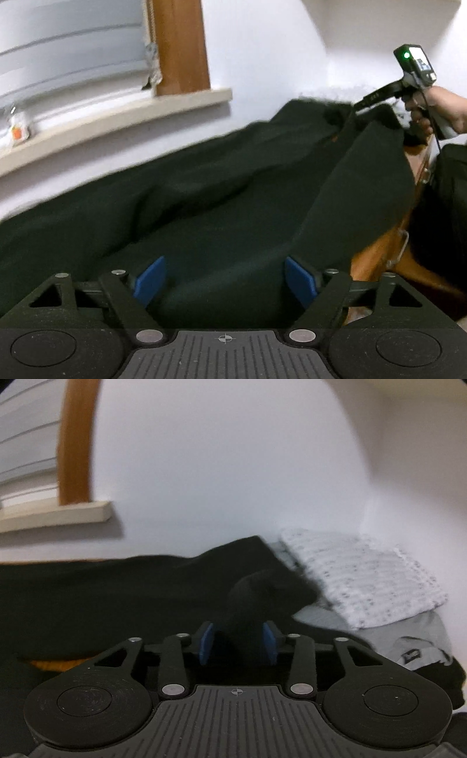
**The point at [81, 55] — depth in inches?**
Around 15.9 inches

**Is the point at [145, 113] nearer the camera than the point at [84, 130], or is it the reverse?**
The point at [84, 130]

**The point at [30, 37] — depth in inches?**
Around 12.4 inches

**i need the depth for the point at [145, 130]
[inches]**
Around 19.2 inches

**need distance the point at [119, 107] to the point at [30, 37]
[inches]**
Around 10.0 inches

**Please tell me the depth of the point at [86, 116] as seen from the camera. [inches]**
Around 17.8 inches

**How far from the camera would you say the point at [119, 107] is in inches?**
Around 18.5 inches

